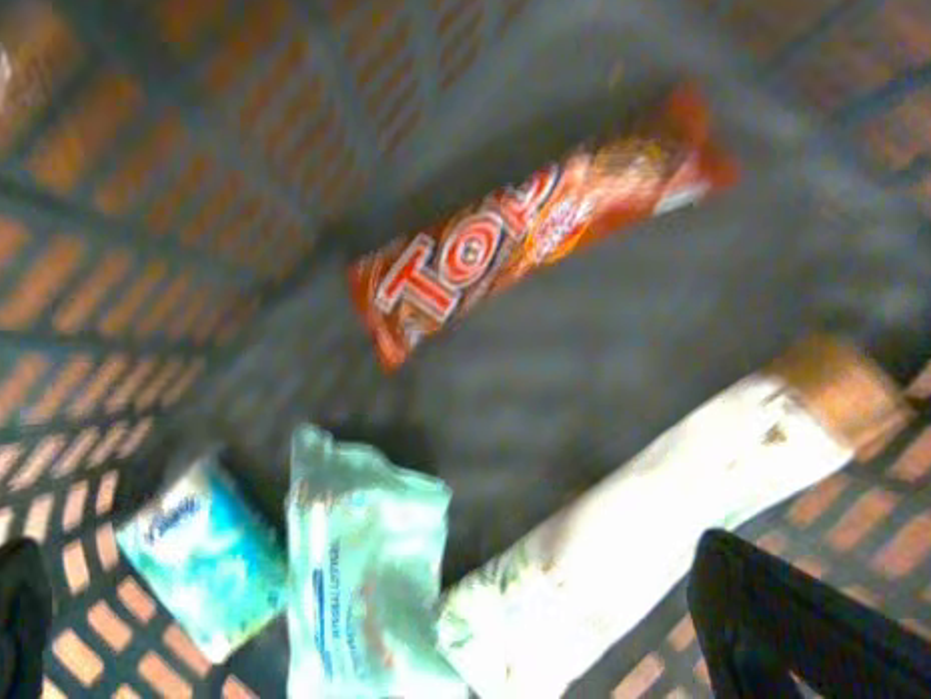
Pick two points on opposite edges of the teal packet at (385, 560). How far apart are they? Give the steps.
Physical span ≈ 6.5 cm
Edge pixels: (289, 562), (439, 560)
Span in the image = √((439 − 289)² + (562 − 560)²) = 150 px
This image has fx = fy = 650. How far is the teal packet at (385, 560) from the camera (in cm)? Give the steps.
Distance = focal length × physical span ÷ span in the image = 650 × 6.5 ÷ 150 = 28.2 cm
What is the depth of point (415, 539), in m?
0.277
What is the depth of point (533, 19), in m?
0.293
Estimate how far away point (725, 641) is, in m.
0.084
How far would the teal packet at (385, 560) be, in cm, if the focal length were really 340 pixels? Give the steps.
Distance = focal length × physical span ÷ span in the image = 340 × 6.5 ÷ 150 = 14.7 cm
